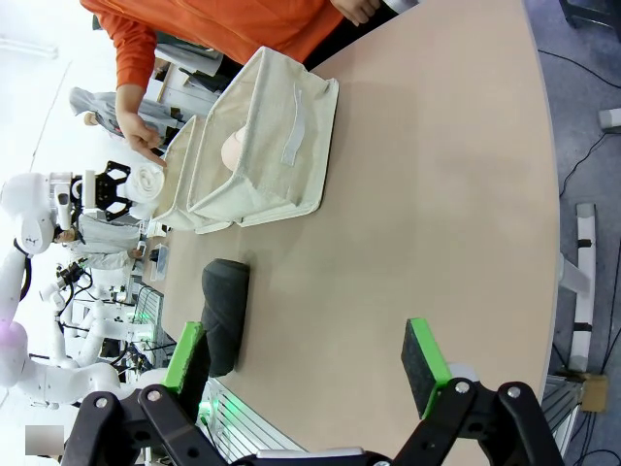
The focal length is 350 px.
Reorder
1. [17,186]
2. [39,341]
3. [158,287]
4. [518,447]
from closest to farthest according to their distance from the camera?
1. [518,447]
2. [17,186]
3. [158,287]
4. [39,341]

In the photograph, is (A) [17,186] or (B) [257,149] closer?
(B) [257,149]

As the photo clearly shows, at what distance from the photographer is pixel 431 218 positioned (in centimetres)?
33.1

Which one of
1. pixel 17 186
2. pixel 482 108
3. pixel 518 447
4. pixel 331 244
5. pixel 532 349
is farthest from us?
pixel 17 186

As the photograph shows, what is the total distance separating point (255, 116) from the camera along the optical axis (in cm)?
42.3

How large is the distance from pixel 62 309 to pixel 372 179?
1976 millimetres

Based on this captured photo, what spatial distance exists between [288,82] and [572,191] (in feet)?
3.065

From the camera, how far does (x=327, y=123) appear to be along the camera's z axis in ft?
1.621

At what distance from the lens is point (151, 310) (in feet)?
7.281

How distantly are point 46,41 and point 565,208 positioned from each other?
21.322 ft

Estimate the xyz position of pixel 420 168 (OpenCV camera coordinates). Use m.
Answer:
(0.114, -0.075, 0.351)

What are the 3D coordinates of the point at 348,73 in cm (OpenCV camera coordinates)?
(5.7, -25.6, 49.6)

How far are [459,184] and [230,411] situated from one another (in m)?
0.880

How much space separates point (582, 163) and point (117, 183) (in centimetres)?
128.6

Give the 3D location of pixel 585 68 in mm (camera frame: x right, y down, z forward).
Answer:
(934, -587, 830)

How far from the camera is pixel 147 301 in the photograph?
7.748ft

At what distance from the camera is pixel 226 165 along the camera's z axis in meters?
0.660

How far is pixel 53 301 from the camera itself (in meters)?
1.575

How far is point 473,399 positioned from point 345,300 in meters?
0.319

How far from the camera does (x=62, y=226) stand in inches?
24.42

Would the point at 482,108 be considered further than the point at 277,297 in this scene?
No

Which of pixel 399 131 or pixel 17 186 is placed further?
pixel 17 186

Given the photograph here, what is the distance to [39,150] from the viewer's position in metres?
4.121
